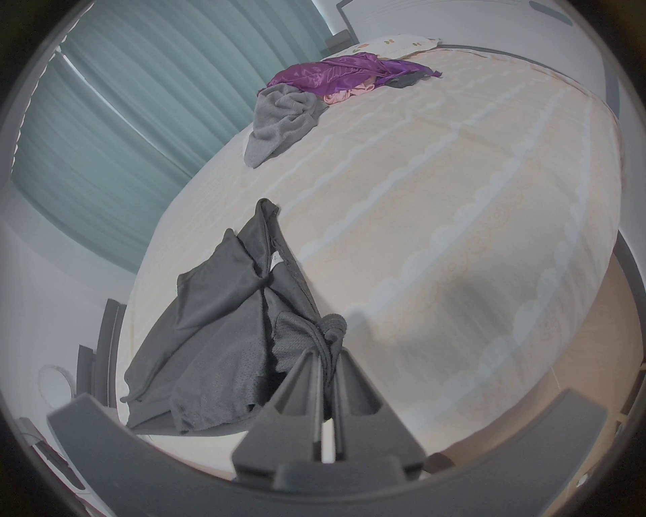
- the depth at the surface at [260, 307], in cm? Roughly is fine. Leave out the unit.
= 14
- Which is at less depth: the surface at [328, 277] or the surface at [198, 236]?
= surface at [328, 277]
- please estimate depth for the surface at [208, 223]
Give it in cm. Roughly is fine. Leave out the unit.
= 33
- Is the surface at [194, 165] farther from the camera than the surface at [280, 261], or is it the other way around?
= surface at [194, 165]
- Estimate the distance between the camera and the surface at [211, 153]. Give it in cm. Roughly is fine. Leave out the unit.
= 119
- Can you measure the surface at [194, 165] to the surface at [260, 307], in cm? Roughly is fine. Leave out the unit.
= 171
- Compute the norm of the vector from the surface at [280, 261] to the surface at [208, 223]. Give it in cm. Roughly is fine. Leave out the unit.
= 28
